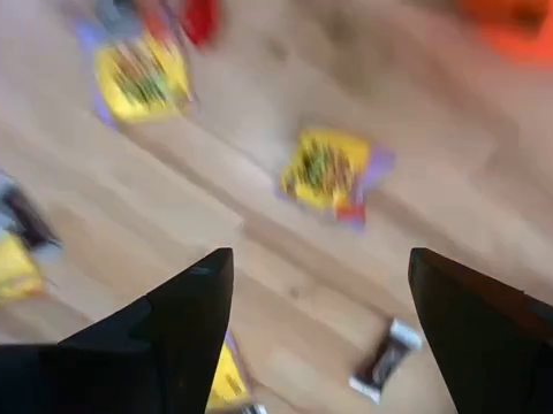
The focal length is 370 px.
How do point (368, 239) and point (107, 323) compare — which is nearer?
point (107, 323)

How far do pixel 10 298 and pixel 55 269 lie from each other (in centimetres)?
5.5

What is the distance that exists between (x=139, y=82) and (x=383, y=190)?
209 millimetres

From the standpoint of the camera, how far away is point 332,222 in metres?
0.313

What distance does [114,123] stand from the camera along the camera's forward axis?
31.5 cm

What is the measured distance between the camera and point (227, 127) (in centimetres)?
30.3

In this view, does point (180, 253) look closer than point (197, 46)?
No

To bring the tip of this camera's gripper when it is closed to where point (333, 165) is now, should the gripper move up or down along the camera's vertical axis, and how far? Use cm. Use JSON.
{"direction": "up", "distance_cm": 5.0}

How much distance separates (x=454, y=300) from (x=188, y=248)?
0.283 m

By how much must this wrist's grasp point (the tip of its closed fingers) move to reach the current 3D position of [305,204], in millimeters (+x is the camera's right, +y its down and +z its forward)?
(9, -21, 204)

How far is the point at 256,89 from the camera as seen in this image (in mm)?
292

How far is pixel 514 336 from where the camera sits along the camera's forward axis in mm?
62

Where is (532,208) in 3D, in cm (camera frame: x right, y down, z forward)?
(20.5, 0.1, 28.7)

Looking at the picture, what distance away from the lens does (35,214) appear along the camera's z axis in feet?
1.135

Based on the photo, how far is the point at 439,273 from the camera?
0.284ft

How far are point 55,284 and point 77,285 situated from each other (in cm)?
2.2

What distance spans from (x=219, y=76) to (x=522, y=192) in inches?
10.05

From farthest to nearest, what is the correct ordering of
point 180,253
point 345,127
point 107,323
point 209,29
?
point 180,253 → point 345,127 → point 209,29 → point 107,323

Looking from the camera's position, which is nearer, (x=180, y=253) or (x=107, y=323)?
(x=107, y=323)

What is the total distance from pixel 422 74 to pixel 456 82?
26 mm

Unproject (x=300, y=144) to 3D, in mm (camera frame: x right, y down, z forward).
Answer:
(19, -49, 290)

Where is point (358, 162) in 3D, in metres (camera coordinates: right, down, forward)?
(0.062, -0.033, 0.276)

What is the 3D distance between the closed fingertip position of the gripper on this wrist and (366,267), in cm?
22.3

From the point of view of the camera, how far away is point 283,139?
300 millimetres

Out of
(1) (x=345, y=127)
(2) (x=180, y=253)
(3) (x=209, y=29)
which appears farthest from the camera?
(2) (x=180, y=253)

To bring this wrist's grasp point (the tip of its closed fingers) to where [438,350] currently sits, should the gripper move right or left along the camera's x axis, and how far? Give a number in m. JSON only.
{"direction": "right", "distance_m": 0.023}

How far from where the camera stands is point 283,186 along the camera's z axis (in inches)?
12.02
